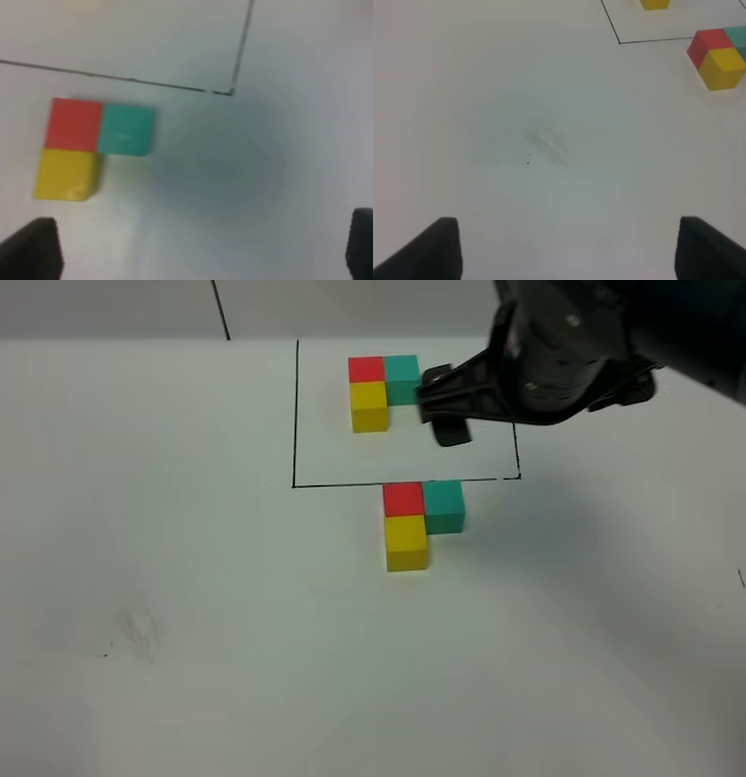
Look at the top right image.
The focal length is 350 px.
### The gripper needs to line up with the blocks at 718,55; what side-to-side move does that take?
right 7.9 in

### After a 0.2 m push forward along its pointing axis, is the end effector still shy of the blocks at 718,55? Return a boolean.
true

